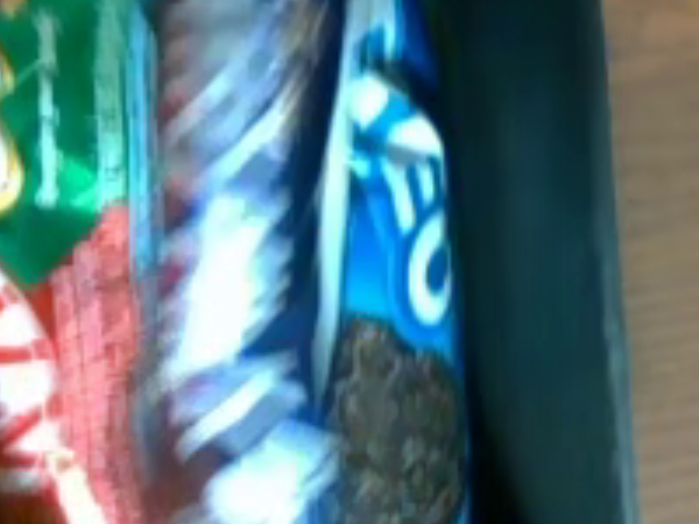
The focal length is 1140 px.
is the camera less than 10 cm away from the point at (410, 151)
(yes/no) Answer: No.
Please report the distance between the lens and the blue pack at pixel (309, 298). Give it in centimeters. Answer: Around 16.7 cm.
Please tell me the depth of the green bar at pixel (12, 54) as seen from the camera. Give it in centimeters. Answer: Around 14.9 cm.
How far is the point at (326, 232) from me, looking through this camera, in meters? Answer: Around 0.166 m.
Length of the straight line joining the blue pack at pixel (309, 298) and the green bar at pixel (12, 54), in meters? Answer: Around 0.051 m.
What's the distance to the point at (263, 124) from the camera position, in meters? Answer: Around 0.160 m.
